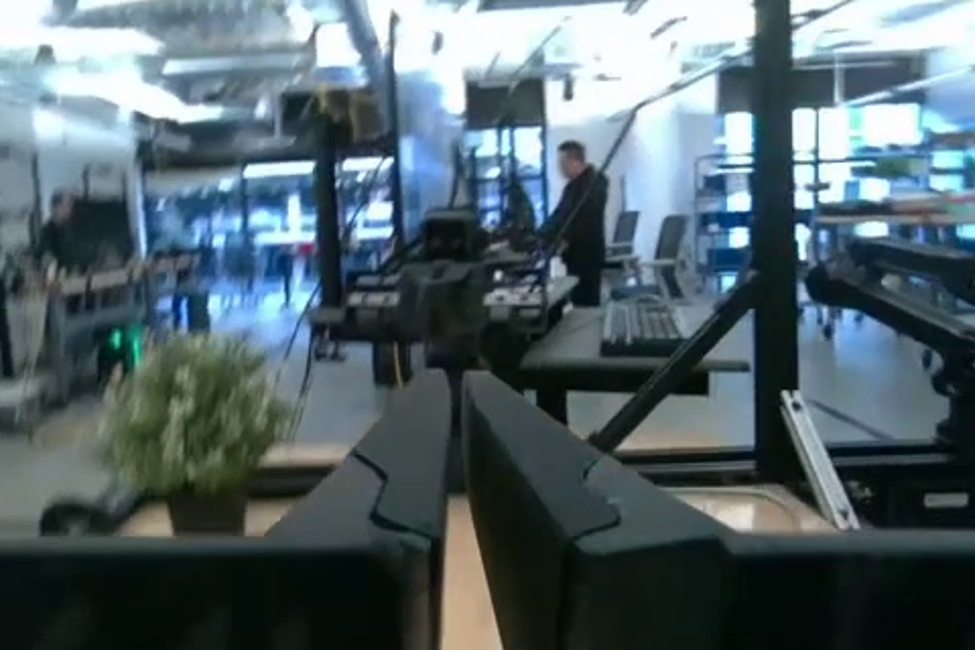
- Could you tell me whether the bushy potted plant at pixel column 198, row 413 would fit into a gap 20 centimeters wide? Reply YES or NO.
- YES
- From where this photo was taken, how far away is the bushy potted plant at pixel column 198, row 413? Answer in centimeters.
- Roughly 56.2 centimeters
